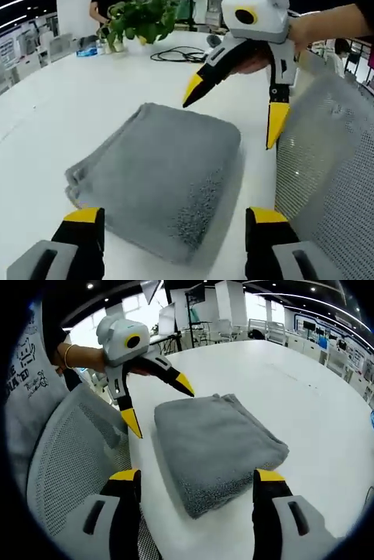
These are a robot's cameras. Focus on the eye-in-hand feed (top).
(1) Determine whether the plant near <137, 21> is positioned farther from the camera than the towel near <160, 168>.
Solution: yes
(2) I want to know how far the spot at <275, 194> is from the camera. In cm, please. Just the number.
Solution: 19.8
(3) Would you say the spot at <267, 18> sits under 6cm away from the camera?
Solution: no
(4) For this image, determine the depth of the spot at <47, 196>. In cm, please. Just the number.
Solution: 15.8
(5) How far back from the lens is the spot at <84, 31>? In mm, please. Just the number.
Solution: 2011
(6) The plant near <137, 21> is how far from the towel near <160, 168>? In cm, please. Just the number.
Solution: 64.0
